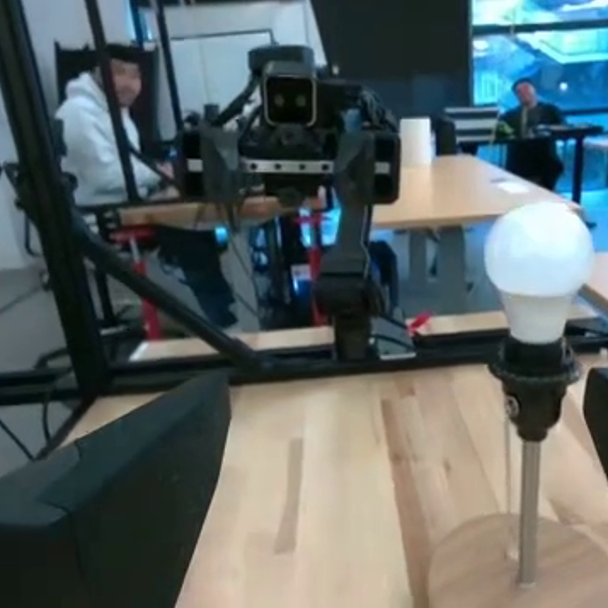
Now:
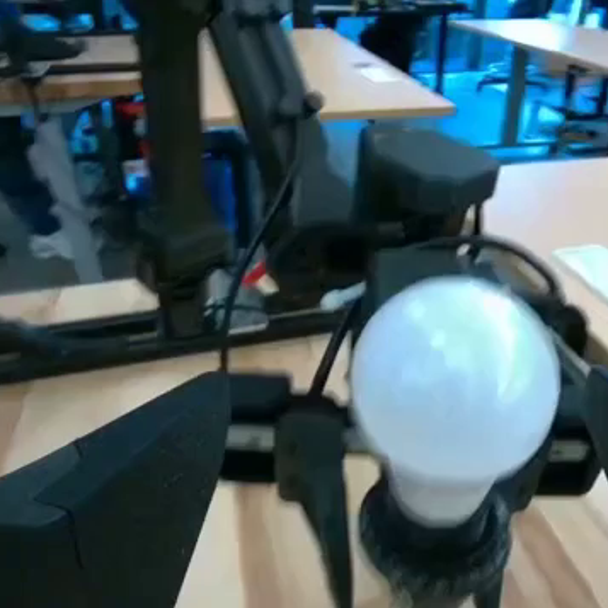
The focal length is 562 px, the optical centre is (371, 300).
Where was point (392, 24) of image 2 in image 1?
[530, 150]
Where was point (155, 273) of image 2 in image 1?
[337, 304]
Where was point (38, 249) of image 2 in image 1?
hidden
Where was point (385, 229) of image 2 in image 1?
hidden
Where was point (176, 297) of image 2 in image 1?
[348, 325]
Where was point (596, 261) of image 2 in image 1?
out of view
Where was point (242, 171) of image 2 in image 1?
[390, 271]
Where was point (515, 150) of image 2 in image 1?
out of view
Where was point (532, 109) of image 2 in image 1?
out of view
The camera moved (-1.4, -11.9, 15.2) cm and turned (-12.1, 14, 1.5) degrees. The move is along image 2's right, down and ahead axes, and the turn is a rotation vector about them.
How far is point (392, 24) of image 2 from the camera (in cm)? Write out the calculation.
In image 1: (530, 150)
Lens distortion: small
Corrected for the turn = (530, 150) rotated by (12.1, -14, -1.5) degrees = (390, 19)
Shift in y = 19 - 24 = -5 px, too small to triangulate
Depth by eye ≈ 416.4 cm
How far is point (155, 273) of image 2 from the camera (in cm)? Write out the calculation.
In image 1: (337, 304)
Lens distortion: small
Corrected for the turn = (337, 304) rotated by (12.1, -14, -1.5) degrees = (190, 183)
Shift in y = 183 - 273 = -90 px
Pixels from centre = 183 - 300 = -117 px
Depth = (focal length × move down - pixels from centre × move ahead) / shift = (562 × (-11.9) - (-117) × 15.2) / (-90) = (-6687.8 - (-1778.4)) / (-90) = -4909.4 / (-90) = 54.5 cm
